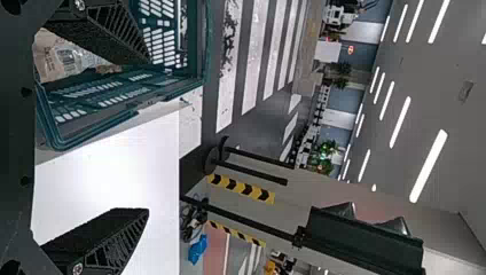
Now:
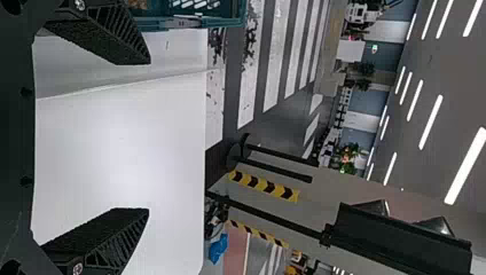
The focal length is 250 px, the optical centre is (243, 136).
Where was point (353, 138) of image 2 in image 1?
[331, 134]
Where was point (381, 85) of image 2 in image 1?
[357, 84]
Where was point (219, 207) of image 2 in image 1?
[198, 210]
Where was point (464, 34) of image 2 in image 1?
[430, 40]
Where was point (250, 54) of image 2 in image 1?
[228, 60]
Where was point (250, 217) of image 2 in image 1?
[229, 218]
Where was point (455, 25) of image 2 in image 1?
[423, 31]
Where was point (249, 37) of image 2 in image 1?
[227, 43]
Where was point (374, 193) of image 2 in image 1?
[345, 192]
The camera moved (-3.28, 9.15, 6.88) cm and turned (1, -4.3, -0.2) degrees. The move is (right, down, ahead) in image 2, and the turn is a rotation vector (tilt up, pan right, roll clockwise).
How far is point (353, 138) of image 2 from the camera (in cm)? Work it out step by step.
Match in image 1: (331, 134)
Lens distortion: small
Corrected for the turn = (331, 134) rotated by (-1, 4.3, 0.2) degrees = (353, 139)
Parallax in y = 139 − 138 = 1 px, too small to triangulate
Estimated depth ≈ 1484.9 cm
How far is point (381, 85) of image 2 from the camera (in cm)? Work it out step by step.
Match in image 1: (357, 84)
Lens distortion: small
Corrected for the turn = (357, 84) rotated by (-1, 4.3, 0.2) degrees = (380, 87)
Parallax in y = 87 − 85 = 2 px, too small to triangulate
Estimated depth ≈ 1365.5 cm
